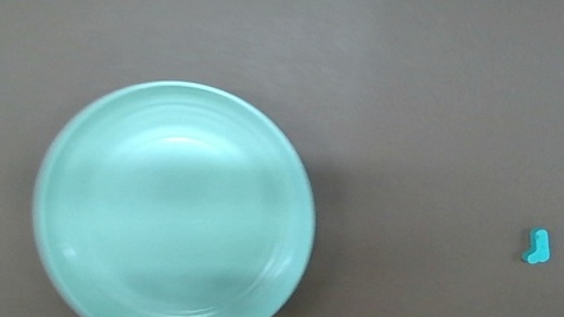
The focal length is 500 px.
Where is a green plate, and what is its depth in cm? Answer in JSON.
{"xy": [174, 216], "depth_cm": 37.1}
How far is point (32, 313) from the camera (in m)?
0.398
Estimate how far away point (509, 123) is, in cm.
35.4
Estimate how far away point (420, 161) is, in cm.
36.2
